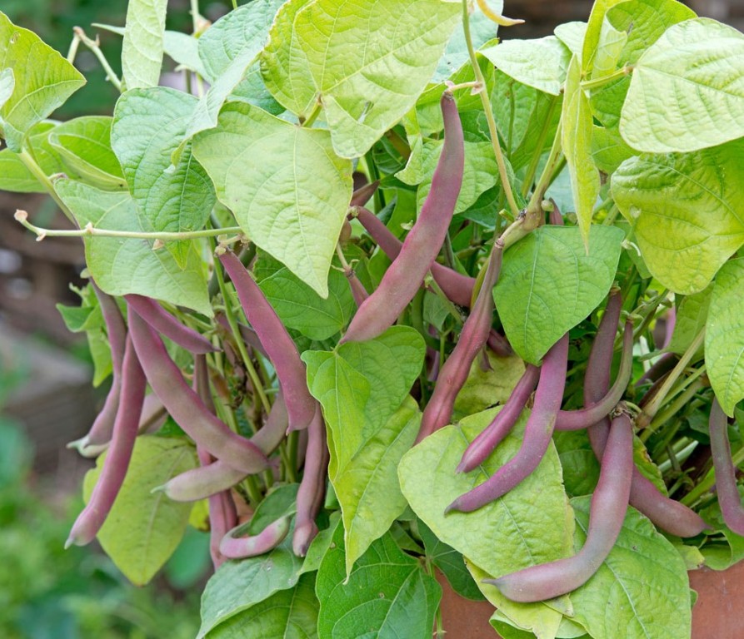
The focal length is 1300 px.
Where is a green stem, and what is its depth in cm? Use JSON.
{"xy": [117, 233], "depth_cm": 53.3}
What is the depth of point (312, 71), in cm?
50.1
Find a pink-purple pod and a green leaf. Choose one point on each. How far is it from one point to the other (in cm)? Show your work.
Pink-purple pod: at (416, 239), depth ~ 52.9 cm
Green leaf: at (500, 518), depth ~ 53.4 cm
Difference in the image plane ~ 12.0 cm
Depth difference = 53.4 - 52.9 = 0.5 cm
Distance = sqrt(difference in the image plane**2 + depth difference**2) = sqrt(12.0**2 + 0.5**2) = 12.0 cm
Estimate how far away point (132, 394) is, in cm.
61.6
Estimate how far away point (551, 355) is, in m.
0.54
